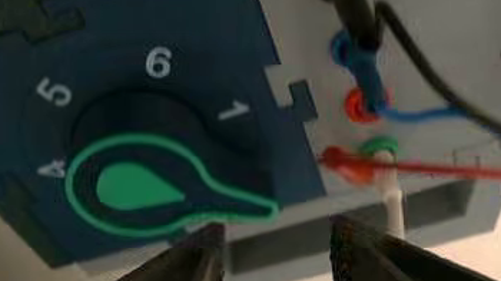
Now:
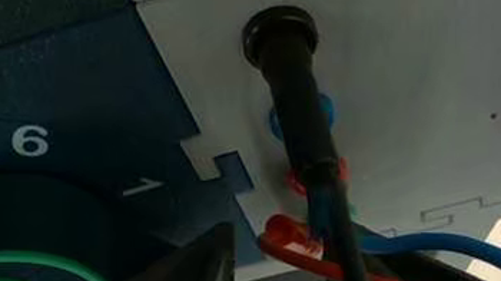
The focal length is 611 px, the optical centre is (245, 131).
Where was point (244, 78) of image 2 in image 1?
[313, 14]
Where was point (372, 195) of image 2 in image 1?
[412, 131]
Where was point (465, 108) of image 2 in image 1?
[479, 46]
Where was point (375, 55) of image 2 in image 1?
out of view
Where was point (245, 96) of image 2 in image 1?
[313, 30]
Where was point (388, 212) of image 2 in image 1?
[426, 151]
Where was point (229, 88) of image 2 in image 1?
[302, 21]
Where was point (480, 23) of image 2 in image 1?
out of view
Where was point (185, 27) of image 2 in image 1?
out of view
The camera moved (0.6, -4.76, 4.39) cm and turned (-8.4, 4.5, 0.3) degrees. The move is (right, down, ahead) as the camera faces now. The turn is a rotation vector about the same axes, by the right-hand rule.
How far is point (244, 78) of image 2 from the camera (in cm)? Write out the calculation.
Same point in image 1: (313, 14)
Lens distortion: small
With the camera's turn undone = (313, 14) rotated by (8.4, -4.5, -0.3) degrees = (266, -82)
Parallax in y = -82 - 78 = -160 px
Pixels from centre = -82 - 131 = -213 px
Depth = (focal length · move down - pixels from centre · move ahead) / parallax = (611 · (-4.76) - (-213) · 4.39) / (-160) = (-2908.36 - (-935.07)) / (-160) = -1973.29 / (-160) = 12.3 cm
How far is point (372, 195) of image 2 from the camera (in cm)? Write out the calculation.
Same point in image 1: (412, 131)
Lens distortion: small
With the camera's turn undone = (412, 131) rotated by (8.4, -4.5, -0.3) degrees = (363, 41)
Parallax in y = 41 - 195 = -154 px
Pixels from centre = 41 - 131 = -90 px
Depth = (focal length · move down - pixels from centre · move ahead) / parallax = (611 · (-4.76) - (-90) · 4.39) / (-154) = (-2908.36 - (-395.1)) / (-154) = -2513.26 / (-154) = 16.3 cm
